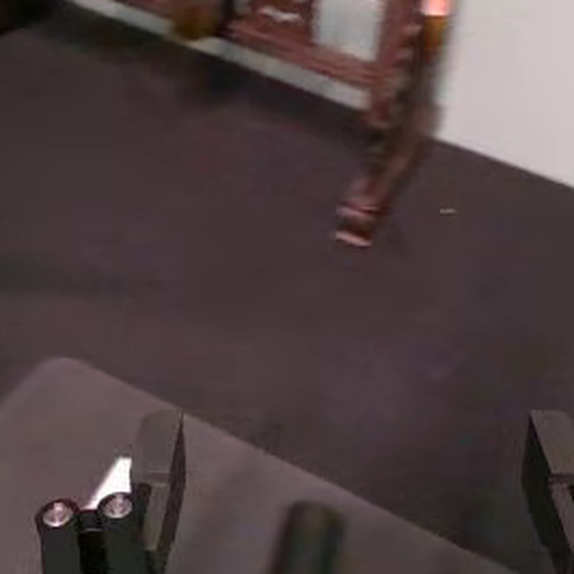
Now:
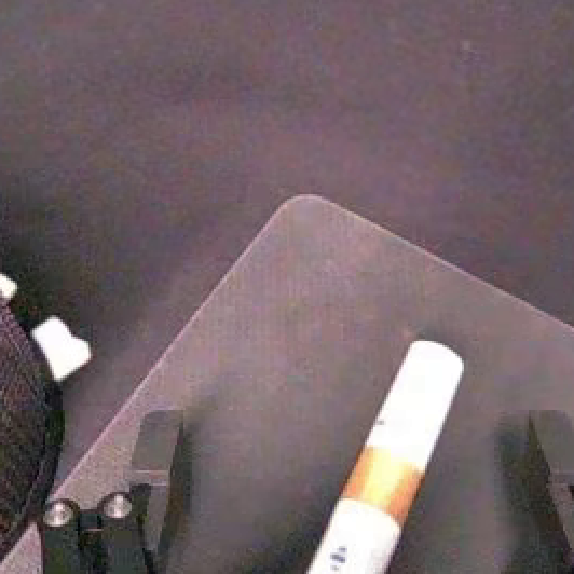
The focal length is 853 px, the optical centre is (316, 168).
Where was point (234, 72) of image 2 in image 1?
[18, 266]
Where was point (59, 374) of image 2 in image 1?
out of view
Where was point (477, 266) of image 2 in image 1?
[192, 406]
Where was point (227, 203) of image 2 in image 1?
out of view
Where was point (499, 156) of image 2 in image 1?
[221, 323]
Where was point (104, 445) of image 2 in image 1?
out of view
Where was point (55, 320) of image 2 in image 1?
out of view
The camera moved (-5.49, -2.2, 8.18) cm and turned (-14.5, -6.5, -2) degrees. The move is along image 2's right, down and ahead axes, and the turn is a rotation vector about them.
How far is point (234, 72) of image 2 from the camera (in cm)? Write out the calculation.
In image 1: (18, 266)
Lens distortion: small
Without the rotation = (18, 266) rotated by (14.5, 6.5, 2) degrees = (123, 41)
Parallax in x = 123 − 234 = -111 px
Pixels from centre = 123 − 316 = -193 px
Depth = (focal length × move right − pixels from centre × move ahead) / parallax = (853 × (-5.49) − (-193) × 8.18) / (-111) = (-4682.97 − (-1578.74)) / (-111) = -3104.23 / (-111) = 28.0 cm
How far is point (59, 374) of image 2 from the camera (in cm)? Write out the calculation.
In image 1: out of view, so can't triangulate
Depth ≈ 20.8 cm
